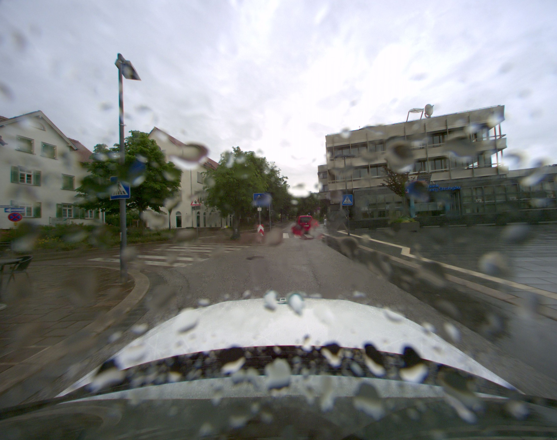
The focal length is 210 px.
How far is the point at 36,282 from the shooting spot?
17.6 feet

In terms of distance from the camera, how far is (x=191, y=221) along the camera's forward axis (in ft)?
98.6

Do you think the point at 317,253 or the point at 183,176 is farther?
the point at 183,176

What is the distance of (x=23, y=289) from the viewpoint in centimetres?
485

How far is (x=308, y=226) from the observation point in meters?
19.9

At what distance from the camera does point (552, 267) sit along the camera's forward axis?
5274mm

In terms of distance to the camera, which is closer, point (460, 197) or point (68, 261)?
point (68, 261)

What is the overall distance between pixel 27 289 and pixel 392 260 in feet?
33.6

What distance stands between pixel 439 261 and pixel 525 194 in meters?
26.9

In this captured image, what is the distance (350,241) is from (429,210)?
767 inches

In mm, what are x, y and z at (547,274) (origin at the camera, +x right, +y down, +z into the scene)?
(6041, 1264, 4756)

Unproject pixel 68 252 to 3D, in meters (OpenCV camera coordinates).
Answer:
(-14.40, 2.23, 14.03)

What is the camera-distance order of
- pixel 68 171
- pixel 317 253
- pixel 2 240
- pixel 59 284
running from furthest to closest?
pixel 68 171 > pixel 317 253 > pixel 59 284 > pixel 2 240

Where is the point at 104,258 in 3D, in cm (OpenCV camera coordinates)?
(-837, 185, 979)

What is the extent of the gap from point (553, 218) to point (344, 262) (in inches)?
868

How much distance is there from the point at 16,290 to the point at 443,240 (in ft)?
51.6

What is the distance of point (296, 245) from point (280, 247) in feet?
3.90

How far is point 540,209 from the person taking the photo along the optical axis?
1859cm

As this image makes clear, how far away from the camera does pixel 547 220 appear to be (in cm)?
1662

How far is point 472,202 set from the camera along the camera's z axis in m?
24.0

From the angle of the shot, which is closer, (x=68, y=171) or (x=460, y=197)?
(x=68, y=171)

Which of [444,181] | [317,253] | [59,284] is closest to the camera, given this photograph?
[59,284]

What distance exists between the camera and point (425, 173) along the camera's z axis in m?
29.7
